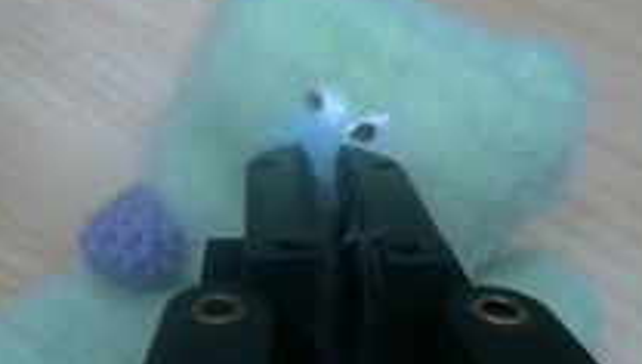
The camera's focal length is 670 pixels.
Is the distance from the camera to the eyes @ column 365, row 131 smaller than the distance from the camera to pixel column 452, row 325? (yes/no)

No

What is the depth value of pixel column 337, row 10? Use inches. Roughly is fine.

4 inches

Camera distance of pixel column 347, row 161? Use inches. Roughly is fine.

3 inches

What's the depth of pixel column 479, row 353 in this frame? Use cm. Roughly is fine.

6 centimetres

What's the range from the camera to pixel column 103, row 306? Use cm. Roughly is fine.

11 centimetres

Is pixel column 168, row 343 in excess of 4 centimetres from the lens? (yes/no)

Yes

